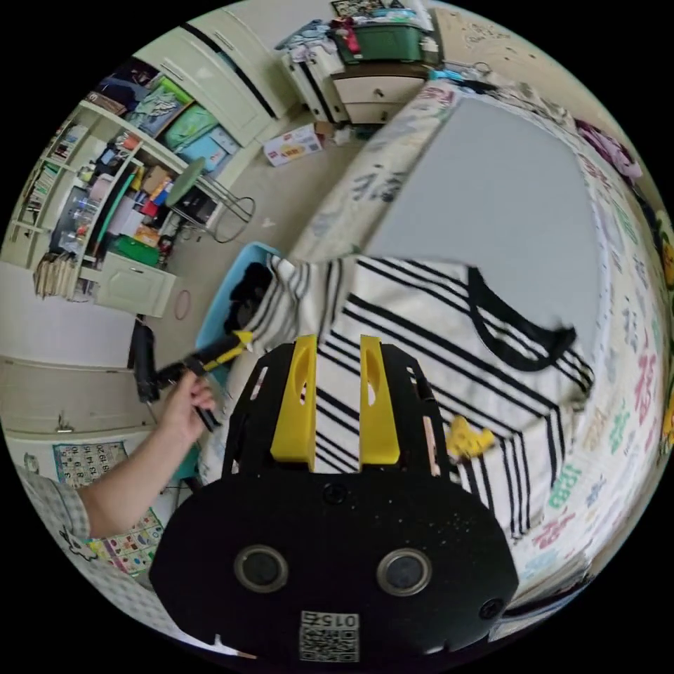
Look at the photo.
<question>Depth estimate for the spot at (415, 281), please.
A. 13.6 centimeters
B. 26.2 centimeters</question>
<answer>B. 26.2 centimeters</answer>
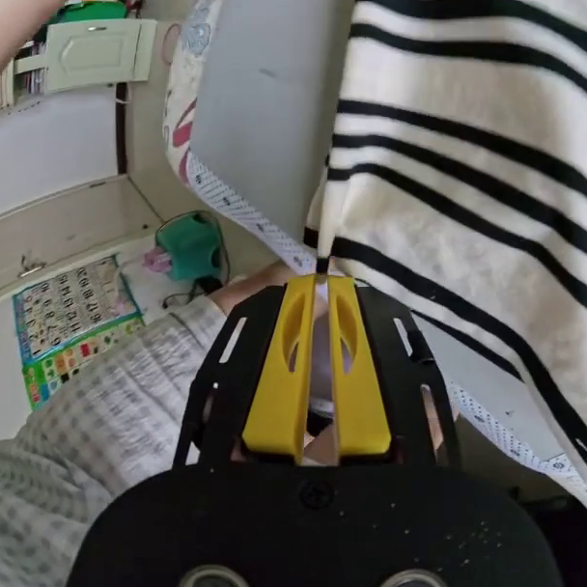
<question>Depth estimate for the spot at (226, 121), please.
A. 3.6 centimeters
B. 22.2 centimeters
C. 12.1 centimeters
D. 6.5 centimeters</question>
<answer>B. 22.2 centimeters</answer>
